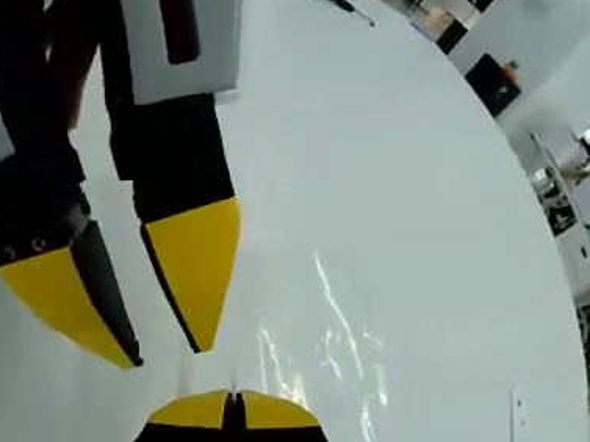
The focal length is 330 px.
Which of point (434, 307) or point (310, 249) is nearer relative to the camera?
point (310, 249)

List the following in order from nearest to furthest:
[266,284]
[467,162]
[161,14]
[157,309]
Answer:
[161,14], [157,309], [266,284], [467,162]

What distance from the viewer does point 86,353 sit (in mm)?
159

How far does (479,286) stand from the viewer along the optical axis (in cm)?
41.2

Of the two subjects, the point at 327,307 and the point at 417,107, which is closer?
the point at 327,307

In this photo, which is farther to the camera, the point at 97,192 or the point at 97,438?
the point at 97,192

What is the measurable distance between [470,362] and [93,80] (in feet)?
1.71

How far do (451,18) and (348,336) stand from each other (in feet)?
11.44

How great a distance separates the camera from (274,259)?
265 millimetres

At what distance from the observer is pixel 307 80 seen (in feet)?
1.48

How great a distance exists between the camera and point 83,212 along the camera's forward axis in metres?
0.07

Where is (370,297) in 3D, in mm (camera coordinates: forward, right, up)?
(297, 71, -69)

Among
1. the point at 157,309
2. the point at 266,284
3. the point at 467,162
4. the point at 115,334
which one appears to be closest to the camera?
the point at 115,334

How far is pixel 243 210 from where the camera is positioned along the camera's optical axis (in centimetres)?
27.4

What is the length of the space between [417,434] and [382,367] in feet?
0.27

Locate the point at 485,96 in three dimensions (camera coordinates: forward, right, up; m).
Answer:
(2.020, 1.449, 0.899)

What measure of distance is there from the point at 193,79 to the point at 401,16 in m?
1.71

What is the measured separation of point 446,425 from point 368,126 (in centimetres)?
39.7

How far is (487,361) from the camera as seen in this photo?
13.69 inches

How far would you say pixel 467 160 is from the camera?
0.63 meters

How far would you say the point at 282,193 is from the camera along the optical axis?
30.6 centimetres

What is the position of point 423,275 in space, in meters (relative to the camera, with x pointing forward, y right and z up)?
(0.354, 0.148, -0.059)

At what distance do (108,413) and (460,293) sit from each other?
395mm
